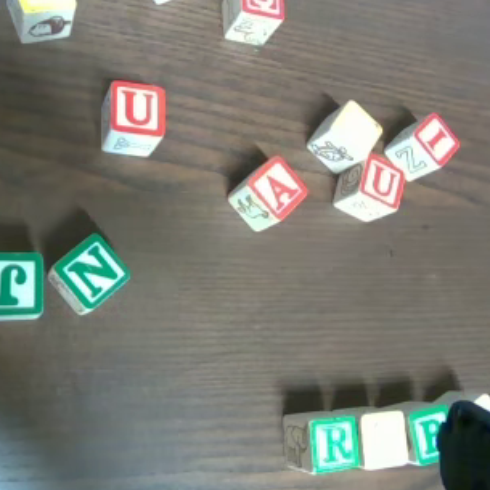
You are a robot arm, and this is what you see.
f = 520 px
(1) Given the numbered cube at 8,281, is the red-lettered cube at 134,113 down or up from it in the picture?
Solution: up
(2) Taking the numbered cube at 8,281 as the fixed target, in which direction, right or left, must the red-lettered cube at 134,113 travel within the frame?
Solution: left
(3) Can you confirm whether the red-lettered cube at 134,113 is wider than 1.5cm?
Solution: Yes.
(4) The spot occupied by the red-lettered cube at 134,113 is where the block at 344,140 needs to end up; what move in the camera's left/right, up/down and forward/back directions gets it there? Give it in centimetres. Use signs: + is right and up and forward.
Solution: [-12.9, 0.6, -4.5]
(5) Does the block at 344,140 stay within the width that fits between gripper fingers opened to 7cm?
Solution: Yes.
